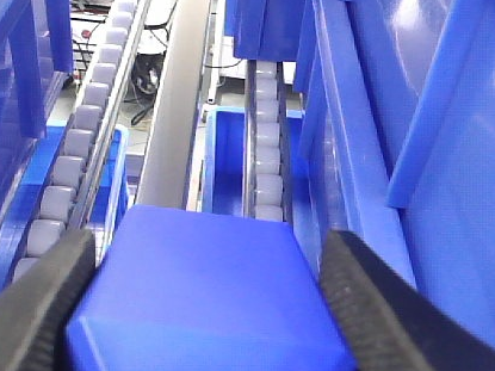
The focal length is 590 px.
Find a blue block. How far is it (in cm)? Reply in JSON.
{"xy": [203, 329], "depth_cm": 8.3}
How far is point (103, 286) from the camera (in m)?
0.100
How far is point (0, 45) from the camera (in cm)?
35.4
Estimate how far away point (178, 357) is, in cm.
8.0
